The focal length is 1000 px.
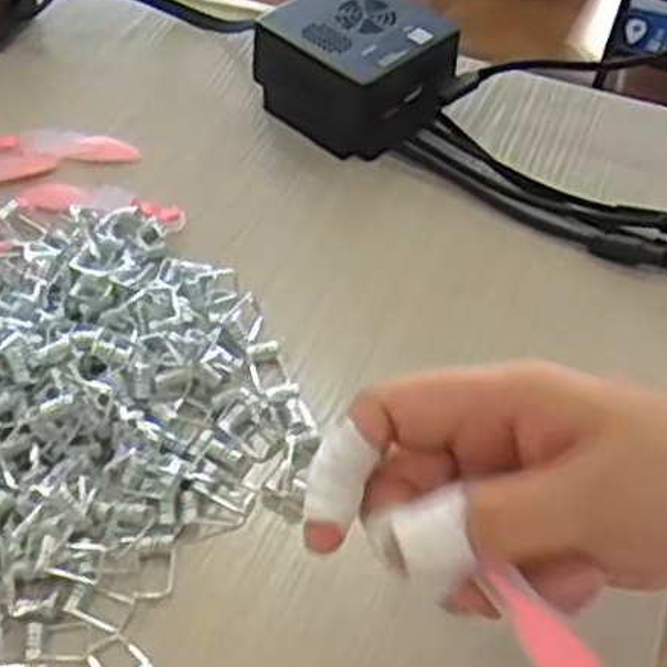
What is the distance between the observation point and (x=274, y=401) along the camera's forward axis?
0.391 meters

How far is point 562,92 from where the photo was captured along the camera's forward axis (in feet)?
1.773

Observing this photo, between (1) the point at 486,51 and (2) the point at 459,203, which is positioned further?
(1) the point at 486,51

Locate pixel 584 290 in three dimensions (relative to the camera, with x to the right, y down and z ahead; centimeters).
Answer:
(11.7, -2.0, 47.4)

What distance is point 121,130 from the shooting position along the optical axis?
1.764 feet

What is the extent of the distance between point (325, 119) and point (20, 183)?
15.1 centimetres

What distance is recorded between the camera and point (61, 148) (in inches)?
19.08

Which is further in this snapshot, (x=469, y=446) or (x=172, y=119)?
(x=172, y=119)

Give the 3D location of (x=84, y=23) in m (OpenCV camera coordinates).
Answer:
(-0.142, -0.176, 0.561)

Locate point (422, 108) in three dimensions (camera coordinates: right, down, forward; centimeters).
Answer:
(4.4, -11.1, 49.6)

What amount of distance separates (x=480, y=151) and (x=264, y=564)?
0.789ft

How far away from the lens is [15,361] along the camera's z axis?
0.376 metres

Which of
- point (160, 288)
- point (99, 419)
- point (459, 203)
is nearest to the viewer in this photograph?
point (99, 419)

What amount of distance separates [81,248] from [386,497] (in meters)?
0.203

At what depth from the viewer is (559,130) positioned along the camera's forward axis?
1.706 ft

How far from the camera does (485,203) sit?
1.575 feet

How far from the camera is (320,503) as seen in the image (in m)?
0.271

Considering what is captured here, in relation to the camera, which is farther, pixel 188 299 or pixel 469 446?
pixel 188 299

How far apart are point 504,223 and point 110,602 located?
0.253 meters

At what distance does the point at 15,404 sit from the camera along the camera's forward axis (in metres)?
0.369

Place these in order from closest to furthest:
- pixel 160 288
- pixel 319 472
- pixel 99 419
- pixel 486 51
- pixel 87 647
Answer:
pixel 319 472 < pixel 87 647 < pixel 99 419 < pixel 160 288 < pixel 486 51

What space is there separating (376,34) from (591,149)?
0.124 metres

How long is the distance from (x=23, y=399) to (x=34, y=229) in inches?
4.24
